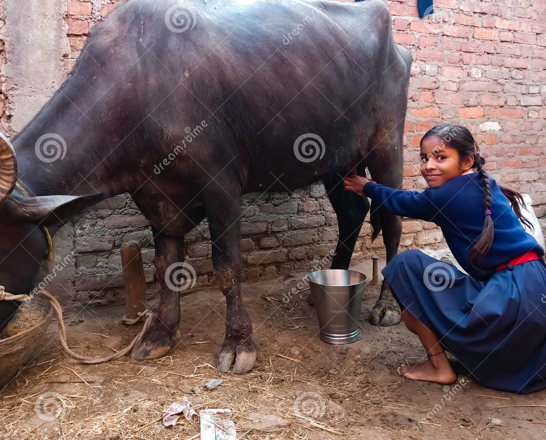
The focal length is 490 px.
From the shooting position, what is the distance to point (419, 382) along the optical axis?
2971 millimetres

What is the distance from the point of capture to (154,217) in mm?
3216

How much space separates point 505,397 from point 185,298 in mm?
2673

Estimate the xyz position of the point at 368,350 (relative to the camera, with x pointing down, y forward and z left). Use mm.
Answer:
(906, 3445, -662)

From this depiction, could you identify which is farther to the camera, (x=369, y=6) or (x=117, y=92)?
(x=369, y=6)

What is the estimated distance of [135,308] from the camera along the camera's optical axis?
371 centimetres

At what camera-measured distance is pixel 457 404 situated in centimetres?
272

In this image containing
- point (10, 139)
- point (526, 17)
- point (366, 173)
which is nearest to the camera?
point (10, 139)

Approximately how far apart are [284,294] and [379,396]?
1.82 m

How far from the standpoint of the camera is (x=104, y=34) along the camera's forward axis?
9.69 feet

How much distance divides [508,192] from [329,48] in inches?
61.8

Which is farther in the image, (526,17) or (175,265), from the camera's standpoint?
(526,17)

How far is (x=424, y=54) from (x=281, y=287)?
9.96 feet

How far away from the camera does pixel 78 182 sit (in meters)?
2.82

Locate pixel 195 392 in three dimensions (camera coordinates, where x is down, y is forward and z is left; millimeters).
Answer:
(992, 2792, 447)

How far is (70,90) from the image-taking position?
9.39 feet

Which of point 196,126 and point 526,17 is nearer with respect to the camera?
point 196,126

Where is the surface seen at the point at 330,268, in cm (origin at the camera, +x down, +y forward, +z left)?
(49, 503, -58)

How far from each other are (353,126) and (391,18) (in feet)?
3.57

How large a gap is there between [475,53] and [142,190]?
4549mm

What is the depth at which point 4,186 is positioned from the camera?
7.71 ft

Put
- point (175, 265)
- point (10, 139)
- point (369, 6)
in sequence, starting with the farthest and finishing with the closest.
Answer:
1. point (369, 6)
2. point (175, 265)
3. point (10, 139)

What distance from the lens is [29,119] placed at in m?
3.74
